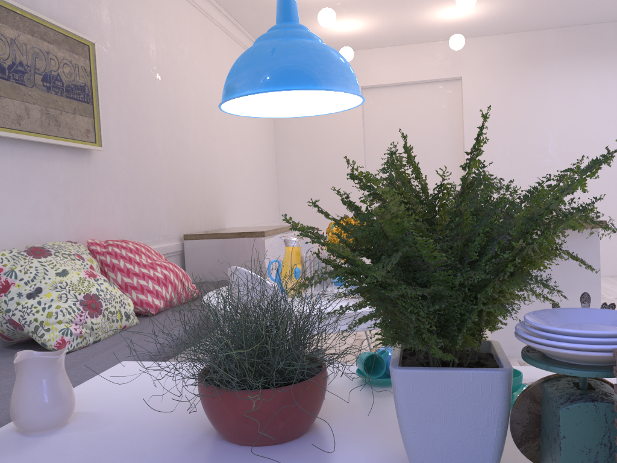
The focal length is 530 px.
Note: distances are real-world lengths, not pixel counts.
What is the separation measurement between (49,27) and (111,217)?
111cm

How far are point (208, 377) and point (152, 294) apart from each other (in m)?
2.02

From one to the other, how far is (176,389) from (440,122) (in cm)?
607

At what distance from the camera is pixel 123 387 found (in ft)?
4.12

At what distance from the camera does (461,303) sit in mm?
723

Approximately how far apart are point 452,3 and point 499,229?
515 centimetres

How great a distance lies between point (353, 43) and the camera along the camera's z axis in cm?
642

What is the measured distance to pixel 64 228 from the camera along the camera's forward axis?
9.30 ft

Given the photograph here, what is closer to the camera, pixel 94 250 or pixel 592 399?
pixel 592 399

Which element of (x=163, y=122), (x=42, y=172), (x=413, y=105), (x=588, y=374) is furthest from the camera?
(x=413, y=105)

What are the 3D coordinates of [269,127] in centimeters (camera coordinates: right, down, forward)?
(-50, -131, 676)

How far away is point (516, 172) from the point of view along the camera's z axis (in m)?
6.42

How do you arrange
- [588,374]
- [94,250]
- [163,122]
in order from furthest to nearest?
[163,122] > [94,250] > [588,374]

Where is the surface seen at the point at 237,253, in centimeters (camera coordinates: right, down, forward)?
(-54, 17, 405)

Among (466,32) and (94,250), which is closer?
(94,250)

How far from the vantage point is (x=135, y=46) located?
3.62 m

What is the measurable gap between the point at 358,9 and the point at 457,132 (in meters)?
2.14

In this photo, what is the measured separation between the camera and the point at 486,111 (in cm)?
645

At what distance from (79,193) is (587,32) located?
5.90 meters

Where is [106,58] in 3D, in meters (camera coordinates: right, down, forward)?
(-1.24, -1.06, 3.28)

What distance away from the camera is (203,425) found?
1.01 meters

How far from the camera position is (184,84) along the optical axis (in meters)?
4.35

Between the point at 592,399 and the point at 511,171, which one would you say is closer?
the point at 592,399
